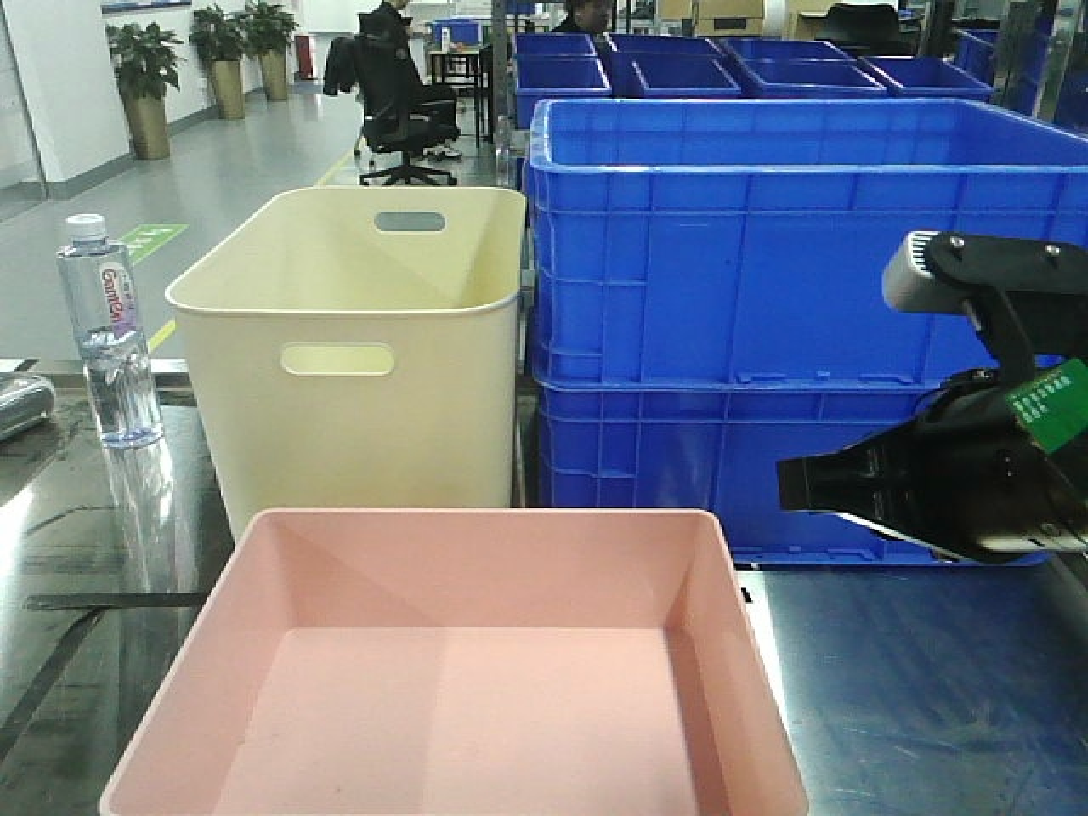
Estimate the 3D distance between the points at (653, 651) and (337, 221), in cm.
56.3
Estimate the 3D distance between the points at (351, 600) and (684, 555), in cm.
24.4
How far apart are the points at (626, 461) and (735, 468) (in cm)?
8.5
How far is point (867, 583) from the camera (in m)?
0.688
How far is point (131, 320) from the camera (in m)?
0.815
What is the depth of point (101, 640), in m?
0.616
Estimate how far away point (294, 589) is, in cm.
60.8
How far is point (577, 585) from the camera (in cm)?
60.4
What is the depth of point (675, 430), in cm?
63.5
